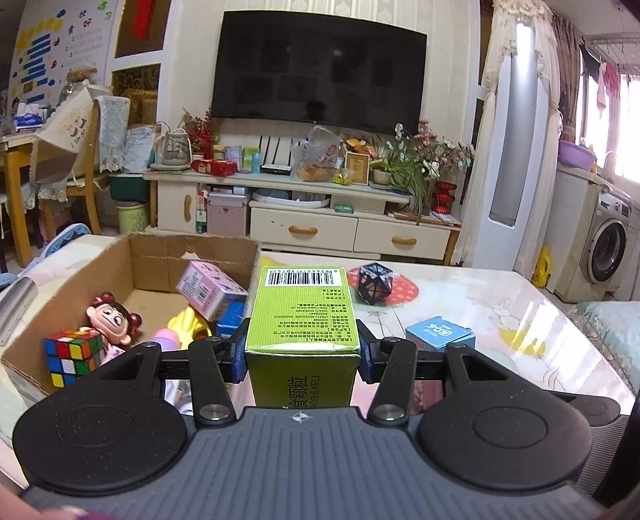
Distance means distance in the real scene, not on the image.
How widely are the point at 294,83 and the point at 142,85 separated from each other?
940mm

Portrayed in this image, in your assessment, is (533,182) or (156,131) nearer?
(533,182)

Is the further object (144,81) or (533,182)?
(144,81)

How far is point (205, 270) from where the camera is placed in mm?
343

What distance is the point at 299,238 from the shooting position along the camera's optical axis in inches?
57.08

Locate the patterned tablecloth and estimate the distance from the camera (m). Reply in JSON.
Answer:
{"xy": [500, 304], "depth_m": 0.490}

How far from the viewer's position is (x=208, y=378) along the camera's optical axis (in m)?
0.075

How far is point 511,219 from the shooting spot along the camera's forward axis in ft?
4.160

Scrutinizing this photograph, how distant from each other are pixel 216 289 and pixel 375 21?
66.03 inches

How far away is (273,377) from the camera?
0.116 meters

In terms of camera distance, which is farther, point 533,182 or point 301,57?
point 301,57

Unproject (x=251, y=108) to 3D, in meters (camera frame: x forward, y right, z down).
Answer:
(1.444, -0.288, -0.781)

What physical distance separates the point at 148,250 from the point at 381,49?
5.160ft

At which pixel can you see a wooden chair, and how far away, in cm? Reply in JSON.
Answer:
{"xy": [91, 175], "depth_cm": 119.4}

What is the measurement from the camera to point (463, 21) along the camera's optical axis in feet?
3.966

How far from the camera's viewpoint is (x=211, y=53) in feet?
4.410

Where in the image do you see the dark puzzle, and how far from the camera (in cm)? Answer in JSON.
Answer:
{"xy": [374, 286], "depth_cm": 45.0}

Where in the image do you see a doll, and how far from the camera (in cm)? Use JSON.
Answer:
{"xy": [112, 320], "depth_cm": 27.4}

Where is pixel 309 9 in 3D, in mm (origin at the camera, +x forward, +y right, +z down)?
(1256, 22, -1379)

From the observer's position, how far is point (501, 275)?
0.613 meters

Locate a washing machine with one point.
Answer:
(604, 252)

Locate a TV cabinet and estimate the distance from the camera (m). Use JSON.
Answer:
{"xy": [304, 224], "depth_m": 1.424}

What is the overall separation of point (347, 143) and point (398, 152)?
28.9 centimetres
